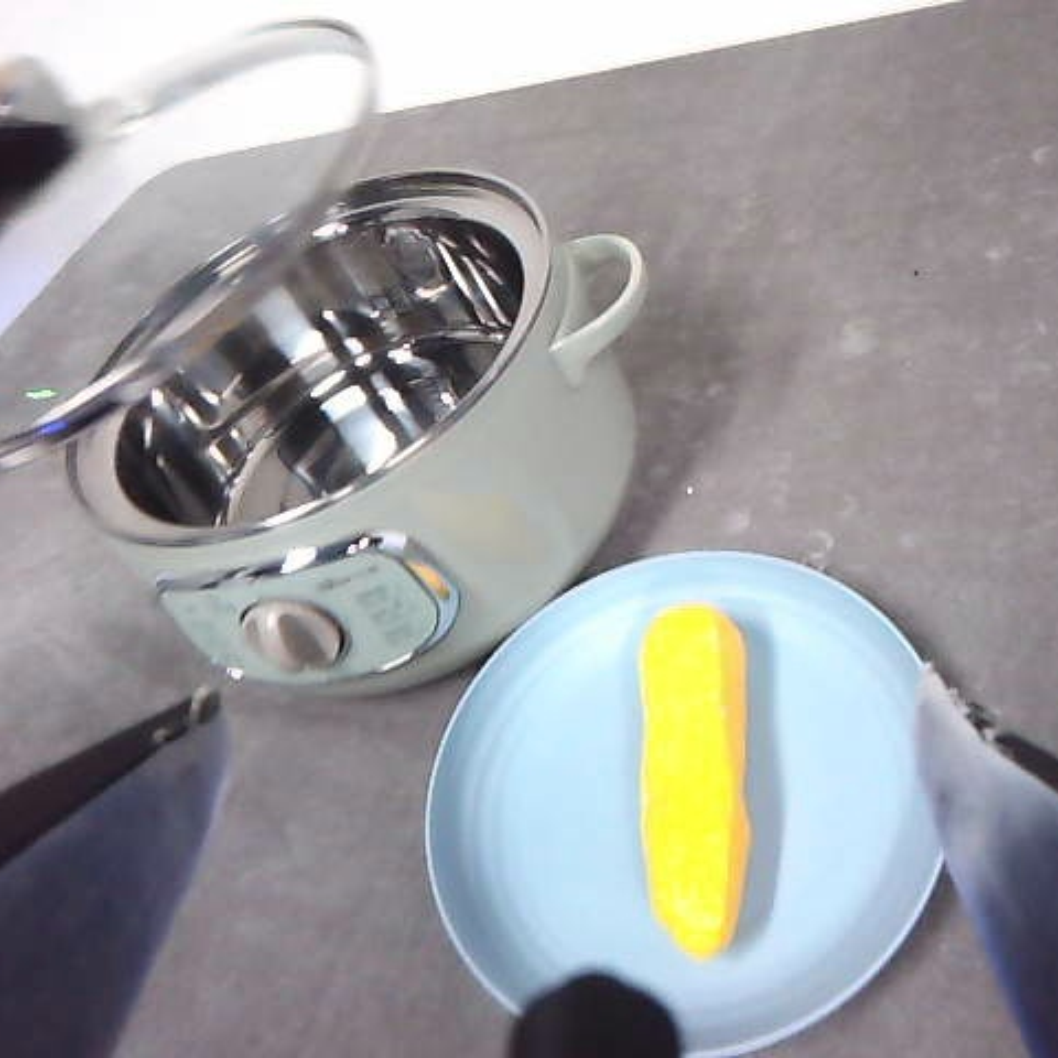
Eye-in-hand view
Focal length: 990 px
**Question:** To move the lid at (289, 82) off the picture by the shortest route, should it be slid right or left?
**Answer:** left

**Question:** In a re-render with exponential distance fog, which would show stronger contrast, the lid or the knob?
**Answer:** the knob

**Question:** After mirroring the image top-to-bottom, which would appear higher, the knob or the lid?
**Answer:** the knob

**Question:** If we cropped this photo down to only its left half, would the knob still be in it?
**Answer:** yes

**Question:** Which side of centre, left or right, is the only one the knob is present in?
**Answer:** left

